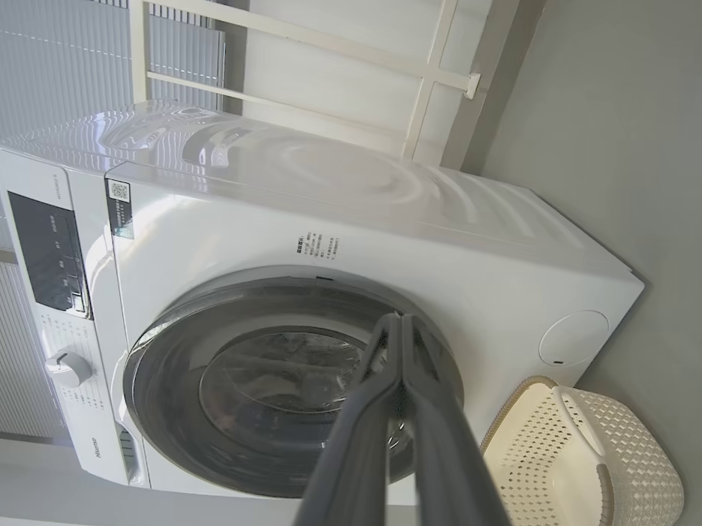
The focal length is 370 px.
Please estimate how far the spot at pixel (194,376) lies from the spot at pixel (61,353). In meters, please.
0.179 meters
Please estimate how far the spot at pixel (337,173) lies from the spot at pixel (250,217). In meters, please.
0.181 meters
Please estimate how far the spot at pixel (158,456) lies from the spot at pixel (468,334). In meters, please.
0.522 meters
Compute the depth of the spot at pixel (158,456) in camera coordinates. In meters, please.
0.601 meters
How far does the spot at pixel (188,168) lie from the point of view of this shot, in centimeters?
43.8 centimeters
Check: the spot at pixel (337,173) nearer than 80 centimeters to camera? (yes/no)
yes
